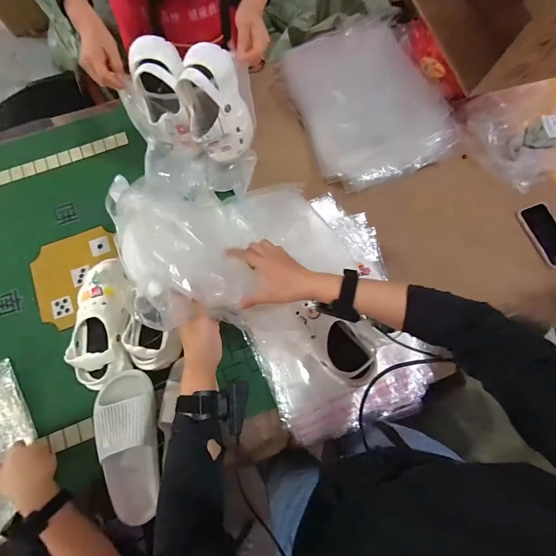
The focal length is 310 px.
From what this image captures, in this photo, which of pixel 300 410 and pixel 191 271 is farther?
pixel 300 410

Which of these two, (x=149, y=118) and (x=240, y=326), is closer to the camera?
(x=240, y=326)

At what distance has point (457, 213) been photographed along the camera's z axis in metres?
0.84

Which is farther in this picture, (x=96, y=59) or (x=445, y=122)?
(x=445, y=122)

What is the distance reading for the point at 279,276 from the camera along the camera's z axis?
0.46 m

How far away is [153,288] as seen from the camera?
0.42 m

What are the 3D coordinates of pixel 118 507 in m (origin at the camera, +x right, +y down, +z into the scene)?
(-0.293, 0.422, 0.564)

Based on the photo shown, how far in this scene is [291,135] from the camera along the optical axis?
3.269 feet

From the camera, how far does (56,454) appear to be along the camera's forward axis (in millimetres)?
592

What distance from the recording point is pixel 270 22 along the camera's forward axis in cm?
153.1

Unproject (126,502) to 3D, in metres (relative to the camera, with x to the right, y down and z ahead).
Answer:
(-0.279, 0.415, 0.566)

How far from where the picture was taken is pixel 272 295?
45.2 centimetres

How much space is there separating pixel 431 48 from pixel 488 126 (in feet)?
0.79

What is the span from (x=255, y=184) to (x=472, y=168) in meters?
0.66

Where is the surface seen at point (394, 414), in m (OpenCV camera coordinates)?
(0.247, 0.289, 0.649)

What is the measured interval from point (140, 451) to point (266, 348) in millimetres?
293

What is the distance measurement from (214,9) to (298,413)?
2.856 ft

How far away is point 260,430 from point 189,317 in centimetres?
35.3

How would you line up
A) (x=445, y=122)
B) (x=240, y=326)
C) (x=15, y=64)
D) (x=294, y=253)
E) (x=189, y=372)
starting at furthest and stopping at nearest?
(x=15, y=64)
(x=445, y=122)
(x=294, y=253)
(x=240, y=326)
(x=189, y=372)

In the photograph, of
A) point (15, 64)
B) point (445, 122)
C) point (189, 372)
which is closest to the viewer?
point (189, 372)

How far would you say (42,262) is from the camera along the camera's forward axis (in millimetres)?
699

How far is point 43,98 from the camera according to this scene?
112.1cm

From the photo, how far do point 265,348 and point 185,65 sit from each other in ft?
1.77
